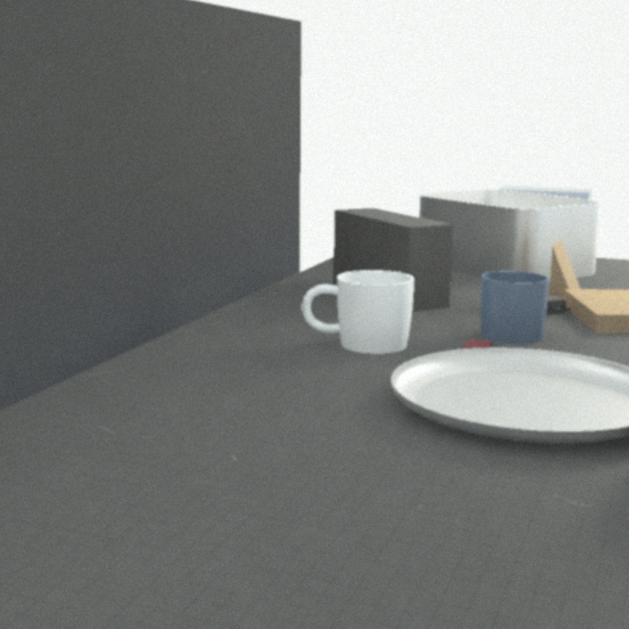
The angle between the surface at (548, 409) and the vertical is 90 deg.
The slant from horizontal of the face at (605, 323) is 90 deg.
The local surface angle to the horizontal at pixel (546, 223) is 90 deg.
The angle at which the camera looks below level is 13 deg.
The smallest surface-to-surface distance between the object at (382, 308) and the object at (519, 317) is 0.094 metres.
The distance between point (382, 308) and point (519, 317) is 0.174 metres.
